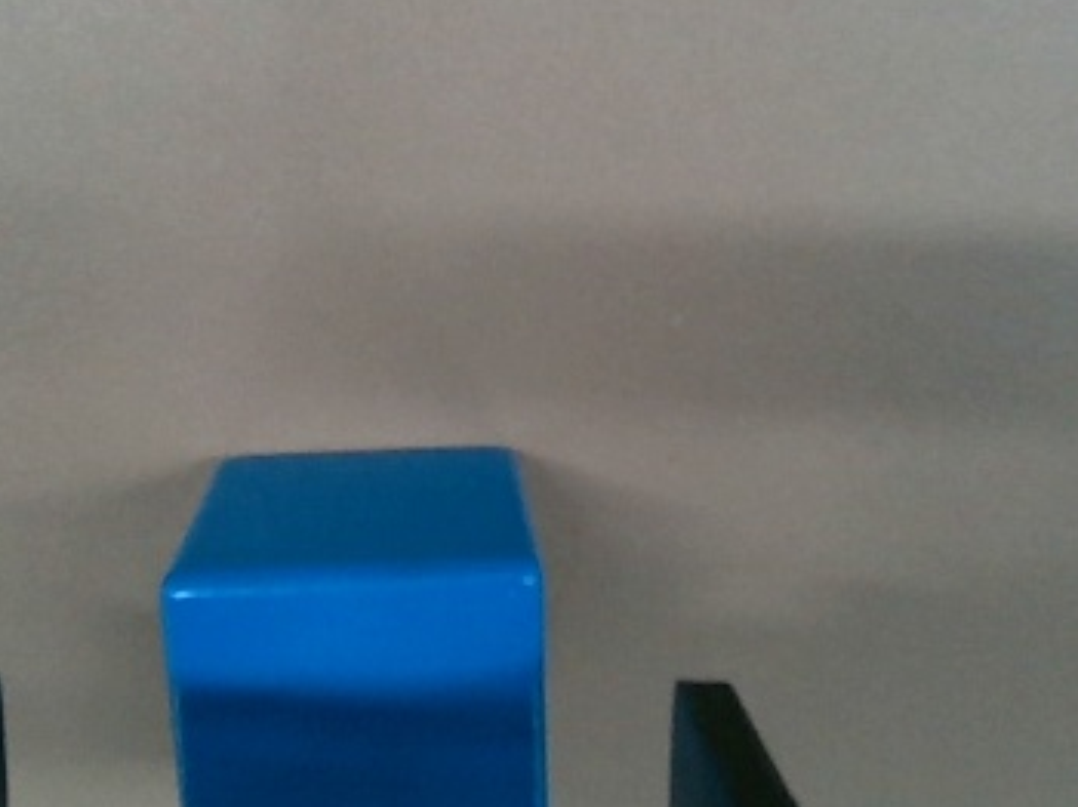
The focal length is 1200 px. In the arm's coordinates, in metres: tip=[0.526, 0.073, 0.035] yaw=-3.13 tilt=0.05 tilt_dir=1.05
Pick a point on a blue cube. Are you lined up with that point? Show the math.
Blue cube: pixel (355, 676)
Where the gripper would land: (351, 715)
Gap right in the image: about 0.001 m
Gap up in the image: about 0.008 m
Image right, in the arm's axes = (cos(yaw), sin(yaw)) = (cos(-3.13), sin(-3.13)) = (-1.000, -0.012)
Image up, in the arm's axes = (-sin(yaw), cos(yaw)) = (0.012, -1.000)
Move = gap right * image right + gap up * image up = 0.001 * (-1.000, -0.012) + 0.008 * (0.012, -1.000) = (-0.001, -0.008) m
New position = tip + move = (0.526, 0.073) + (-0.001, -0.008) = (0.525, 0.065) m
Distance to move = sqrt((-0.001)^2 + (-0.008)^2) = 0.008 m
Lined up (within 0.02 m)? 0.008 < 0.02, so yes
